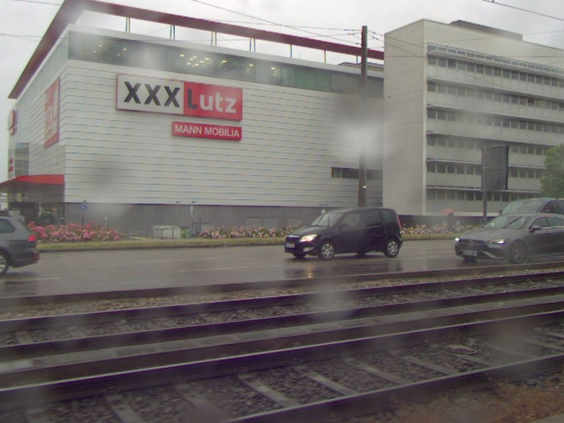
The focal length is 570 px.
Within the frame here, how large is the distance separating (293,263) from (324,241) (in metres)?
2.42

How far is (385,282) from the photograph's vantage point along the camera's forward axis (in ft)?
40.0

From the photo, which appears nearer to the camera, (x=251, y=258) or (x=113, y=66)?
(x=251, y=258)

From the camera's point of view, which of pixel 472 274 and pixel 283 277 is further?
pixel 472 274

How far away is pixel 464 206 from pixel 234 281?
74043mm

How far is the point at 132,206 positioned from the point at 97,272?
2411 inches

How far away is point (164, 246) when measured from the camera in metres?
24.8

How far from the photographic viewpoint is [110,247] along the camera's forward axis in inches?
928

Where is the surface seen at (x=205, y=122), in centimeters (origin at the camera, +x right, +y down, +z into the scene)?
(-1057, -1174, 7721)

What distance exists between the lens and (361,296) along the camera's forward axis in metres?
10.6

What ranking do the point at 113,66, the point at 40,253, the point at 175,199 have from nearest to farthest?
the point at 40,253 < the point at 113,66 < the point at 175,199

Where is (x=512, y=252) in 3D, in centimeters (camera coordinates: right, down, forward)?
(668, 114, 1729)

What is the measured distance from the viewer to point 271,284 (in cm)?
1125

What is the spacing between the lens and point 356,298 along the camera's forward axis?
10543mm

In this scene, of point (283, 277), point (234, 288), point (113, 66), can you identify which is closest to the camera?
point (234, 288)

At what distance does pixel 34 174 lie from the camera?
6599 cm

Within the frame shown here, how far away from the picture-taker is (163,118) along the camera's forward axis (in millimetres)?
74427

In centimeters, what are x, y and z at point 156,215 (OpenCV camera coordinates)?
(-1667, 53, 7438)

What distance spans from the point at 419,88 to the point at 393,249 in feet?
199

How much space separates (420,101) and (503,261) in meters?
63.4

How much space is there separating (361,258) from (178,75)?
63.4 metres

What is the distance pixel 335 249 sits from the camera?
17846mm

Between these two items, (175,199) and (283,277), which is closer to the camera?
(283,277)
